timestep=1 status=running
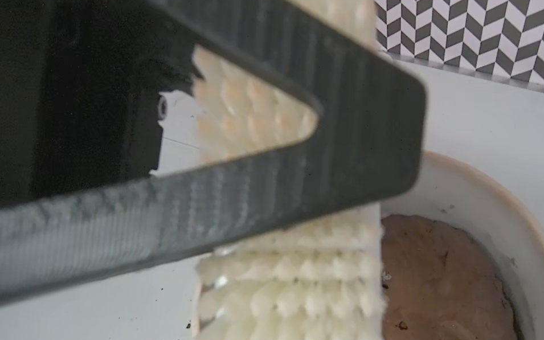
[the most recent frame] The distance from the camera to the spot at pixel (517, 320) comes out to 22 centimetres.
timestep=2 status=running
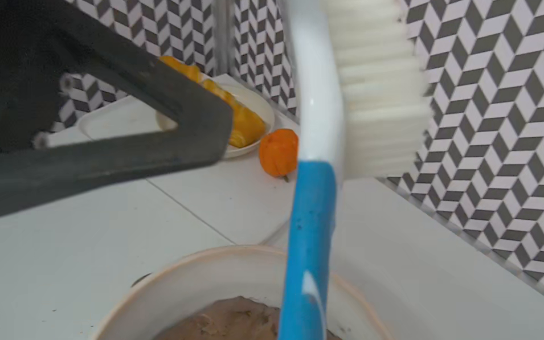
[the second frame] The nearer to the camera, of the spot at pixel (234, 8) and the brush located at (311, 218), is the brush located at (311, 218).
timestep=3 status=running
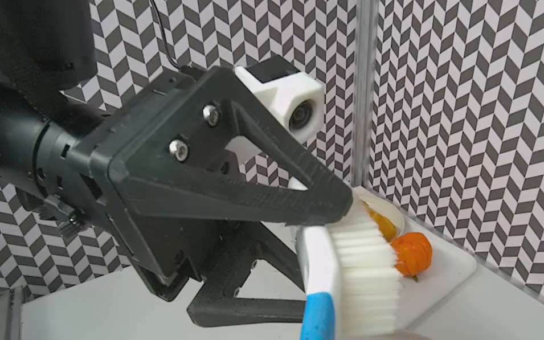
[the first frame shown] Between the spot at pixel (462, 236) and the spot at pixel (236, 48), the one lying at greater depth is the spot at pixel (462, 236).
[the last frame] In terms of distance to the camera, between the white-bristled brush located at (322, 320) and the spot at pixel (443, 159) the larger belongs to the spot at pixel (443, 159).
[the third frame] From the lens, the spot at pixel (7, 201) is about 59 centimetres away.
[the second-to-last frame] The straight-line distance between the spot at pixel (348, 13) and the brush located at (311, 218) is 6 centimetres.
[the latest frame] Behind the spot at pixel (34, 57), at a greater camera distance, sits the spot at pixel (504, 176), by 41 centimetres.
